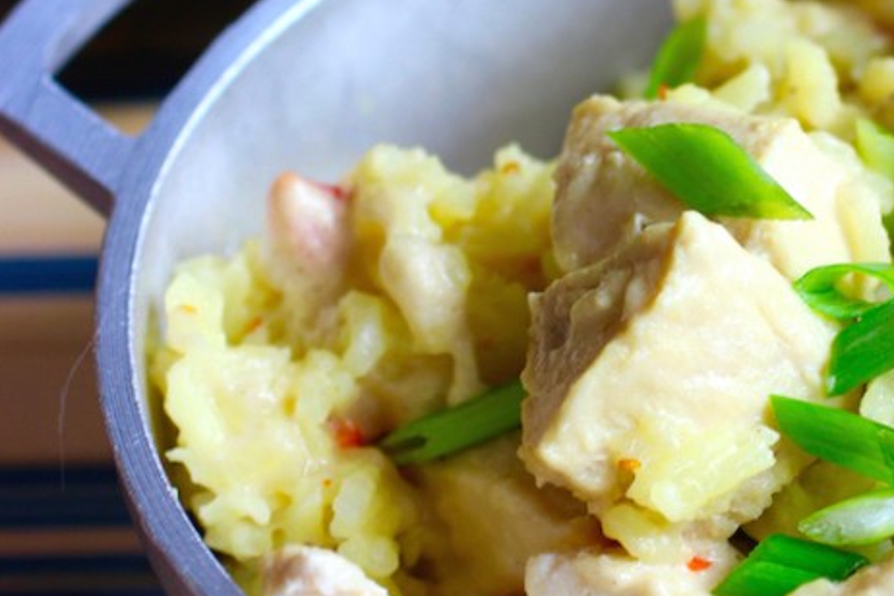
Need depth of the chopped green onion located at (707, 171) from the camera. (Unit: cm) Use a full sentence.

From the lens, the chopped green onion located at (707, 171) is about 35.1 cm away.

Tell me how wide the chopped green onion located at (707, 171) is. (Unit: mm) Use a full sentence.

A gripper closing on the chopped green onion located at (707, 171) needs an opening of about 9 mm.

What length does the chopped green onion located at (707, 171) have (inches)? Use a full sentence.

The longest measurement of the chopped green onion located at (707, 171) is around 0.9 in.

